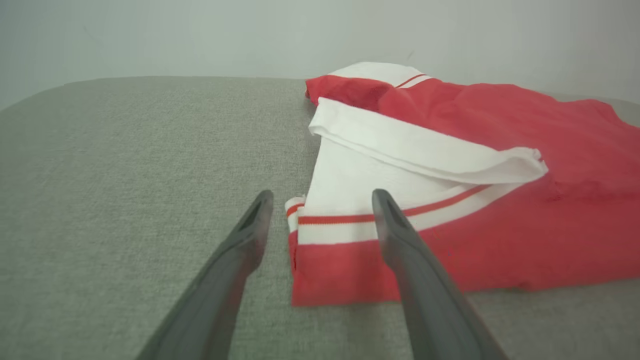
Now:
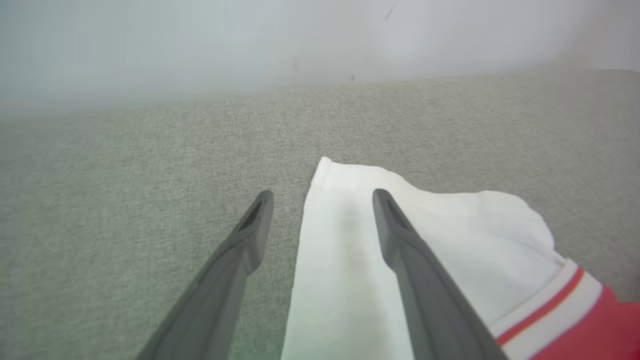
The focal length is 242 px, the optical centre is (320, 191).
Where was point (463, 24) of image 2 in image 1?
[482, 60]
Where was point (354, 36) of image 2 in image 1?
[399, 63]
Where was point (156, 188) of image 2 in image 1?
[288, 86]
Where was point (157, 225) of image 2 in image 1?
[289, 93]
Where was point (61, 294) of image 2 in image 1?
[250, 102]
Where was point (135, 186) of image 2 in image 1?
[279, 85]
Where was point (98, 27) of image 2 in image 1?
[252, 44]
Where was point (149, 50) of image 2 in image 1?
[274, 61]
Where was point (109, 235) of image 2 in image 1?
[269, 93]
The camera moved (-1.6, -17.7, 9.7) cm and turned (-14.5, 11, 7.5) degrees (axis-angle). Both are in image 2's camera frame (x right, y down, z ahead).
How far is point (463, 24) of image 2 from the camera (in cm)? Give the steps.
In image 1: (482, 60)
Lens distortion: small
With the camera's turn undone = (482, 60) rotated by (14.5, -11, -7.5) degrees = (422, -34)
Parallax in y = -34 - 24 = -58 px
Pixels from centre = -34 - 191 = -225 px
Depth = (focal length * move down - pixels from centre * move ahead) / parallax = (242 * (-17.7) - (-225) * 9.7) / (-58) = (-4283.4 - (-2182.5)) / (-58) = -2100.9 / (-58) = 36.2 cm
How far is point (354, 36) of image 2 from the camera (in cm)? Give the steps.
In image 1: (399, 63)
Lens distortion: small
With the camera's turn undone = (399, 63) rotated by (14.5, -11, -7.5) degrees = (336, -30)
Parallax in y = -30 - 36 = -66 px
Pixels from centre = -30 - 191 = -221 px
Depth = (focal length * move down - pixels from centre * move ahead) / parallax = (242 * (-17.7) - (-221) * 9.7) / (-66) = (-4283.4 - (-2143.7)) / (-66) = -2139.7 / (-66) = 32.4 cm
